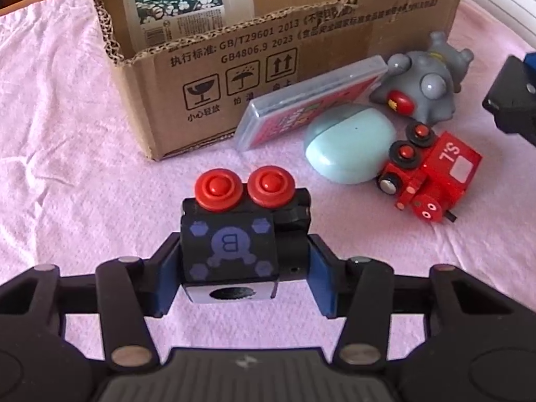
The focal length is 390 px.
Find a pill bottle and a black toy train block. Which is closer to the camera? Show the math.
Pill bottle: pixel (193, 0), depth ~ 23.6 cm
Black toy train block: pixel (243, 233), depth ~ 13.3 cm
Comparison: 13.3 < 23.6
Answer: black toy train block
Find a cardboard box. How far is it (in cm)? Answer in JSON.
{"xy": [312, 34], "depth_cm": 20.9}
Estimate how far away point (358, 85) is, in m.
0.21
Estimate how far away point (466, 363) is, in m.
0.05
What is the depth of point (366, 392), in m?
0.05
